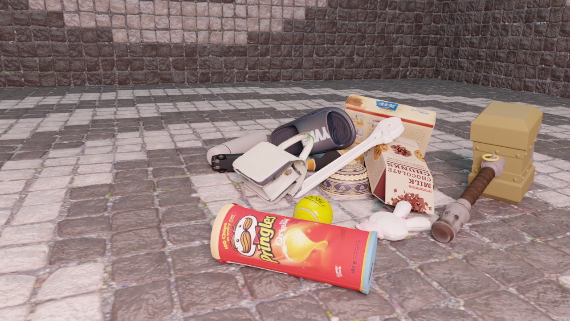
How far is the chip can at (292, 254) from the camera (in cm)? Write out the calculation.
Edges: (212, 229), (374, 262)
Actual span across the line of sight ~ 22.7 cm
Apparent span = sqrt((374 - 212)**2 + (262 - 229)**2) = 165 px
Focal length ~ 410 px
Distance = focal length * actual span / apparent span = 410 * 22.7 / 165 = 56.4 cm
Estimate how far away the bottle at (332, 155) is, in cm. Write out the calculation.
Edges: (307, 163), (362, 155)
Actual span across the line of sight ~ 13.3 cm
Apparent span = sqrt((362 - 307)**2 + (163 - 155)**2) = 56 px
Distance = focal length * actual span / apparent span = 410 * 13.3 / 56 = 97.4 cm
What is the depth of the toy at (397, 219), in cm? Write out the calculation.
Edges: (355, 225), (430, 228)
Actual span across the line of sight ~ 12.6 cm
Apparent span = sqrt((430 - 355)**2 + (228 - 225)**2) = 75 px
Distance = focal length * actual span / apparent span = 410 * 12.6 / 75 = 68.9 cm
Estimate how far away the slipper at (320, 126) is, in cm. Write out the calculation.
Edges: (268, 141), (353, 124)
Actual span across the line of sight ~ 21.5 cm
Apparent span = sqrt((353 - 268)**2 + (141 - 124)**2) = 87 px
Distance = focal length * actual span / apparent span = 410 * 21.5 / 87 = 101.3 cm
